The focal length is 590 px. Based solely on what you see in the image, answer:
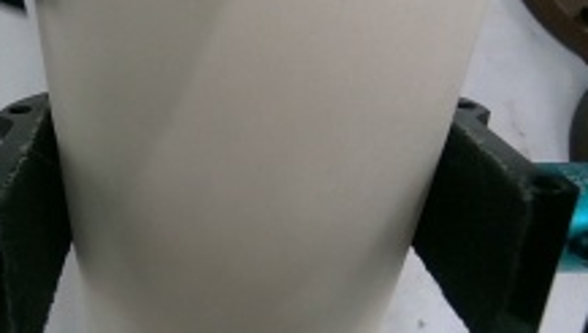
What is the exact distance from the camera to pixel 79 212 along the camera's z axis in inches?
3.34

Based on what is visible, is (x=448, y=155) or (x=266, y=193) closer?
(x=266, y=193)

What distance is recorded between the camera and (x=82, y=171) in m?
0.079

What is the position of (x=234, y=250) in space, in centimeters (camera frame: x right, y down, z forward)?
(-0.8, 1.1, 7.8)

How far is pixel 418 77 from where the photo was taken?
7.2 centimetres

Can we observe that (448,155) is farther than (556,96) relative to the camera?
No

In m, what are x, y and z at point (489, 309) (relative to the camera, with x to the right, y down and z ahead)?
(0.026, 0.020, 0.086)

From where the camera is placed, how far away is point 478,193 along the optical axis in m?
0.088

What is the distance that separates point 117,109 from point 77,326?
10.7 cm

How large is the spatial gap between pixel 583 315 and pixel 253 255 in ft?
0.598

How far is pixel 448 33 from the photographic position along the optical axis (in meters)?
0.072

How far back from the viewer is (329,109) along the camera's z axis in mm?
69

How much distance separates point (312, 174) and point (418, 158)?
0.017 m

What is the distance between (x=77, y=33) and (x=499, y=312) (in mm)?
66

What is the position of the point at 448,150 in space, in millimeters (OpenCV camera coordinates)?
(23, -3, 96)

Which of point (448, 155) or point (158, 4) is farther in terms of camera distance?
point (448, 155)

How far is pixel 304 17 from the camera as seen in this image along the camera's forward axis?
62 mm

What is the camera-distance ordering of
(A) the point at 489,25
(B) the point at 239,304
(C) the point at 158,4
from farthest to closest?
(A) the point at 489,25 > (B) the point at 239,304 > (C) the point at 158,4

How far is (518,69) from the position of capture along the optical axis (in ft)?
0.815

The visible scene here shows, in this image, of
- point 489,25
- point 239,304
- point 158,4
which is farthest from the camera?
point 489,25

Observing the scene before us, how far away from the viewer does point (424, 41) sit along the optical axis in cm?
7.0
